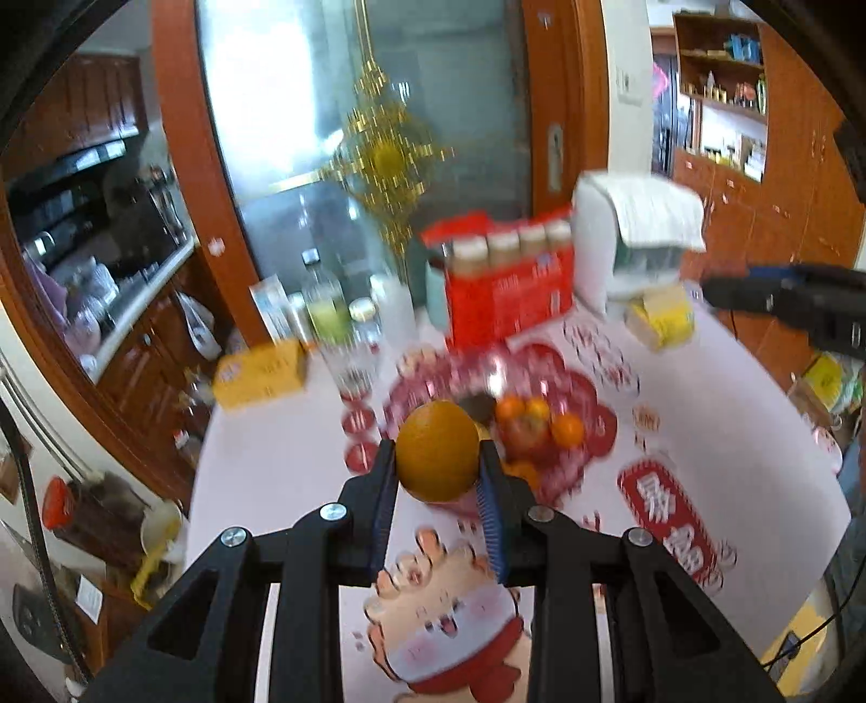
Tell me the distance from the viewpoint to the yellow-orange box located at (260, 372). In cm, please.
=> about 54.7 cm
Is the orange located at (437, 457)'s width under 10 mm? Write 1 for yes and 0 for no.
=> 0
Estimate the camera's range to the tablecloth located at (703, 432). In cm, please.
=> about 40.3 cm
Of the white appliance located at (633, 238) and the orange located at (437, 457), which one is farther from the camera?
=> the white appliance
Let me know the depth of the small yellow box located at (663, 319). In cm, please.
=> about 53.1 cm
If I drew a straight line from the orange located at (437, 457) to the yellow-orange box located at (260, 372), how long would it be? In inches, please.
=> about 21.3 in
